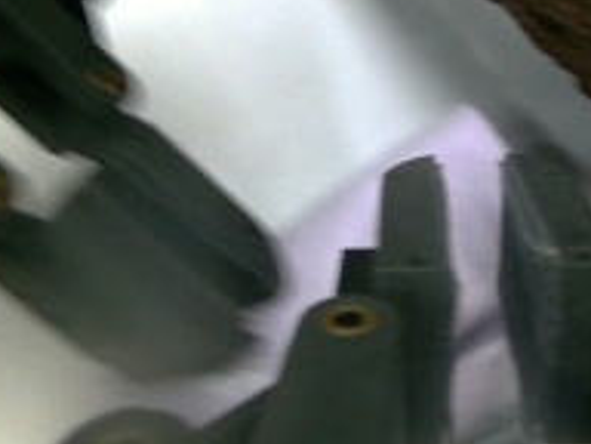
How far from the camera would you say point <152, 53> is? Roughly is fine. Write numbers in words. Twenty-one centimetres
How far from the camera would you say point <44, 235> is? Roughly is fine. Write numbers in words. Ten centimetres
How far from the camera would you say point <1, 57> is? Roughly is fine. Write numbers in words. Thirteen centimetres
